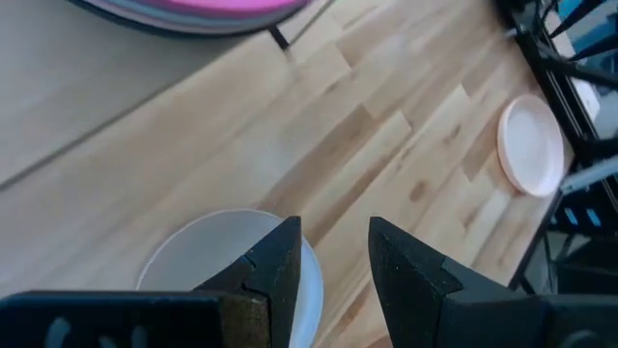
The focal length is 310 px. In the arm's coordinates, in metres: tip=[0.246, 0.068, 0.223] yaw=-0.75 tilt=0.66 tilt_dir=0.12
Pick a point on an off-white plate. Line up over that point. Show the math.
Off-white plate: pixel (209, 252)
Where the gripper would land: (217, 225)
Gap right in the picture ~ -0.008 m
Gap up in the picture ~ -0.027 m
Picture right, in the arm's axes = (cos(yaw), sin(yaw)) = (cos(-0.75), sin(-0.75)) = (0.732, -0.682)
Picture up, in the arm's axes = (-sin(yaw), cos(yaw)) = (0.682, 0.732)
Move = gap right * picture right + gap up * picture up = -0.008 * (0.732, -0.682) + (-0.027) * (0.682, 0.732) = (-0.024, -0.014) m
Target = tip + move = (0.246, 0.068) + (-0.024, -0.014) = (0.222, 0.054) m
Distance to move = sqrt((-0.024)**2 + (-0.014)**2) = 0.028 m
Lined up to begin with (within 0.02 m)? 0.028 >= 0.02, so no
